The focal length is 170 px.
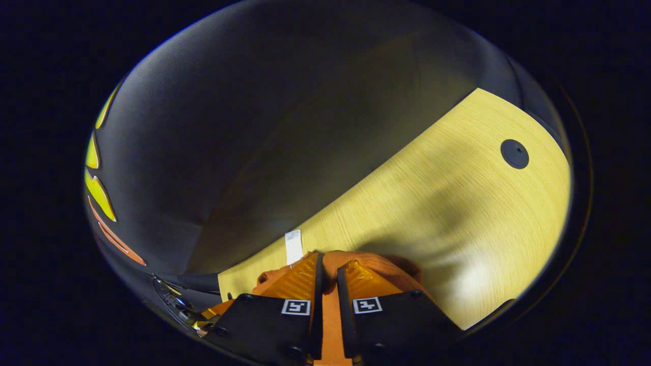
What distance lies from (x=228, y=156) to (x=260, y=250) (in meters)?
0.327

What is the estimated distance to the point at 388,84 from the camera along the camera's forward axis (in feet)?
0.393

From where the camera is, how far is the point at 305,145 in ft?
0.483

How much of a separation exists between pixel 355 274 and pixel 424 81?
0.234 meters

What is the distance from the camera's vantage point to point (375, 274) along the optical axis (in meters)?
0.094

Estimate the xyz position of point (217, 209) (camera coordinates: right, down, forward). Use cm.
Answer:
(-12.5, 2.9, 15.7)

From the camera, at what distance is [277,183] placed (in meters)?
0.175

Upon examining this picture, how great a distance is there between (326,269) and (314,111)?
0.469 feet

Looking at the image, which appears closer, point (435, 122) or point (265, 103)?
point (265, 103)

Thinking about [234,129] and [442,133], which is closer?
[234,129]

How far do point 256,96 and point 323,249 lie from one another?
26.0 centimetres

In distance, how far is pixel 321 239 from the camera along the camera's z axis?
0.274 m

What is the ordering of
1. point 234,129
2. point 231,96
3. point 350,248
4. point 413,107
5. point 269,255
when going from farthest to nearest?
point 269,255, point 350,248, point 413,107, point 234,129, point 231,96

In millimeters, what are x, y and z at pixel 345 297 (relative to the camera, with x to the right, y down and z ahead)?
(11, 71, 73)

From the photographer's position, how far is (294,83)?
9.0cm

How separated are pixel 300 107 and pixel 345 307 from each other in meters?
0.151

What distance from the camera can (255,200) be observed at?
0.181 meters

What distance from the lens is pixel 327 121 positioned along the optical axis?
0.134 metres

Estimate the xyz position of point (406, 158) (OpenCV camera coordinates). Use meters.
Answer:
(0.130, -0.053, 0.241)

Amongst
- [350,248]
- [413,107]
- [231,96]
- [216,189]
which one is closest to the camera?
[231,96]

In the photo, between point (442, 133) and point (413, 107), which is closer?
point (413, 107)

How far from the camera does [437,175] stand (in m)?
0.196

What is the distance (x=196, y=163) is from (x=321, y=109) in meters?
0.114
